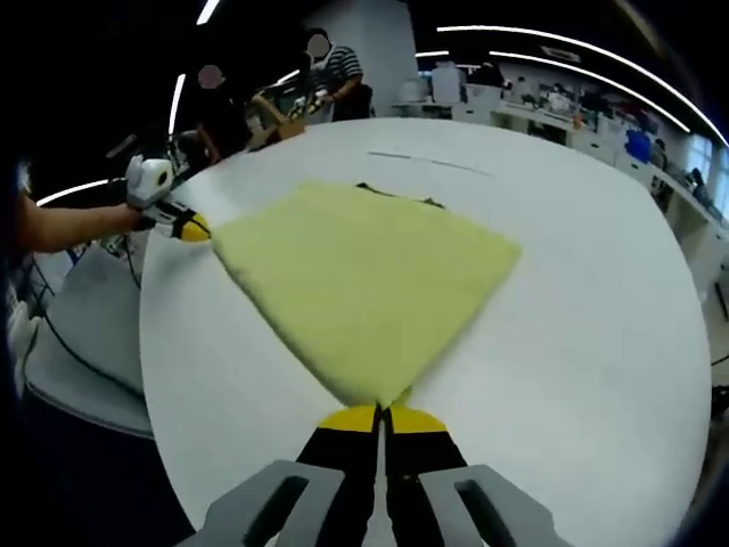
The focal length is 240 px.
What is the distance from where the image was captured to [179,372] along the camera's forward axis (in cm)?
16.4

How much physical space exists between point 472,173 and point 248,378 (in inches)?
15.68

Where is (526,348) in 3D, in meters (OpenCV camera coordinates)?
(0.099, 0.037, 0.135)

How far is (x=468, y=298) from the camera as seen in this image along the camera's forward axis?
0.560 feet

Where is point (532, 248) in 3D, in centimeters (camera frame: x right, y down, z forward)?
(14.9, -4.2, 19.4)

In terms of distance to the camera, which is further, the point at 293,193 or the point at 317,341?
the point at 293,193

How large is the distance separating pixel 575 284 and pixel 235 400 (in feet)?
0.95

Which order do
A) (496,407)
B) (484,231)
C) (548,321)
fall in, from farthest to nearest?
(484,231) → (548,321) → (496,407)

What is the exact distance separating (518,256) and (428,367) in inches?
5.29

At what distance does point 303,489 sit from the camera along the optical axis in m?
0.05

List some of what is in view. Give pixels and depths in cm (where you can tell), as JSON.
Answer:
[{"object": "table", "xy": [592, 342]}, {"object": "yellow garment", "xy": [358, 279], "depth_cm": 19.8}]

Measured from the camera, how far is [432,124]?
0.72 metres

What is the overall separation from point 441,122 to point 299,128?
0.74 m

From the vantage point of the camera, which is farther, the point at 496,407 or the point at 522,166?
the point at 522,166

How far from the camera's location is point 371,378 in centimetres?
13.8

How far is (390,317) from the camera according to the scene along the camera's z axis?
0.17 metres

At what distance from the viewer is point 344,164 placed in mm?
446

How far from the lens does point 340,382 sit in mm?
141
